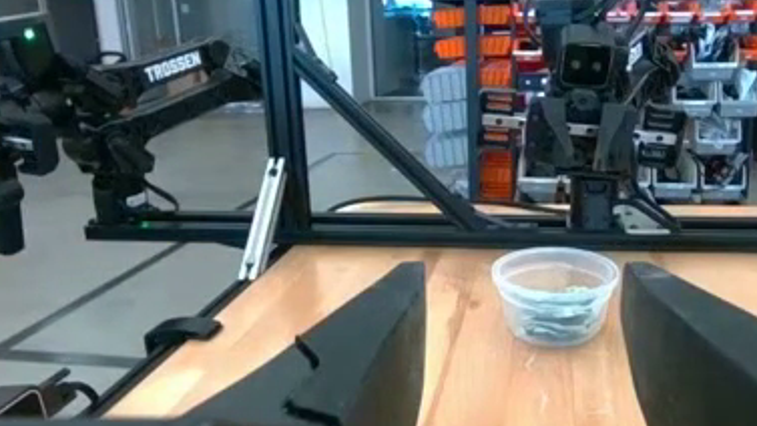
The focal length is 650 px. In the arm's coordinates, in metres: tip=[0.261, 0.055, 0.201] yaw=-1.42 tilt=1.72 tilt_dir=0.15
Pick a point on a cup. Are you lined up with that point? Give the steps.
Cup: at (521, 304)
Spot straight below the gripper: below the image
Offset right in the image ≈ 0.028 m
Offset up in the image ≈ 0.367 m
Image right, in the arm's axes = (cos(yaw), sin(yaw)) = (cos(-1.42), sin(-1.42)) = (0.150, -0.989)
Image up, in the arm's axes = (-sin(yaw), cos(yaw)) = (0.989, 0.150)
Move = offset right * image right + offset up * image up = 0.028 * (0.150, -0.989) + 0.367 * (0.989, 0.150) = (0.367, 0.027) m
New position = tip + move = (0.261, 0.055) + (0.367, 0.027) = (0.628, 0.082) m
Length of the move = sqrt(0.367^2 + 0.027^2) = 0.368 m
Lined up (within 0.02 m)? 0.368 >= 0.02, so no
